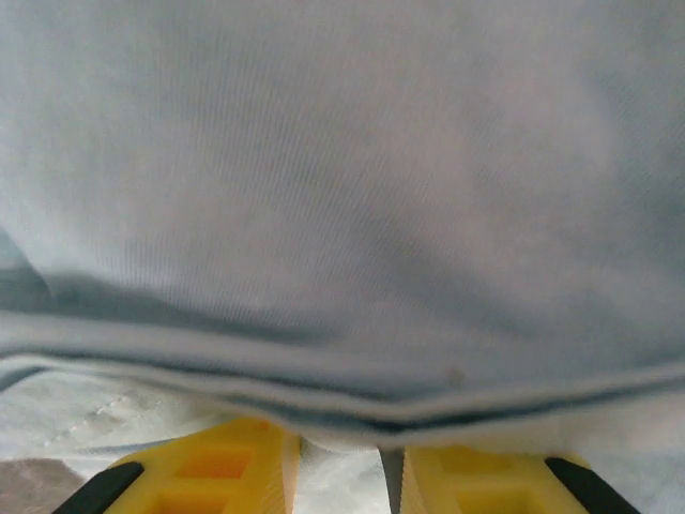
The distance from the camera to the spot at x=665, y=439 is 0.088m.
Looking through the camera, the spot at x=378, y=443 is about 0.082m away.
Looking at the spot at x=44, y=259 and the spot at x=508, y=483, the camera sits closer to the spot at x=508, y=483.
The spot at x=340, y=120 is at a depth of 0.066m.
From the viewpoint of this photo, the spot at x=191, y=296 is 0.078m away.
